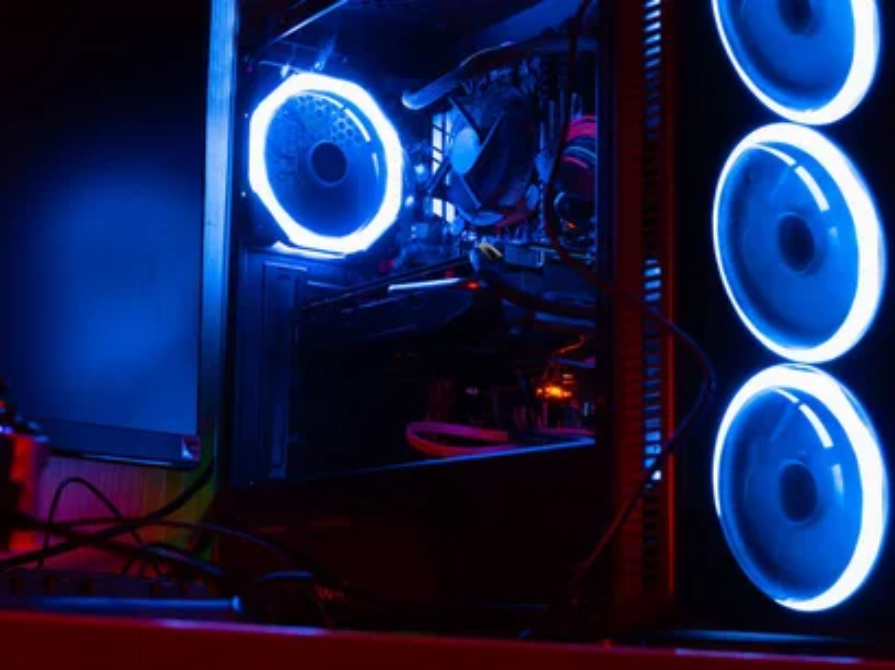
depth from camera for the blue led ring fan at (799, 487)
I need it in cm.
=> 92.6 cm or so.
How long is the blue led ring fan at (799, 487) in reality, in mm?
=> Around 117 mm, longest side.
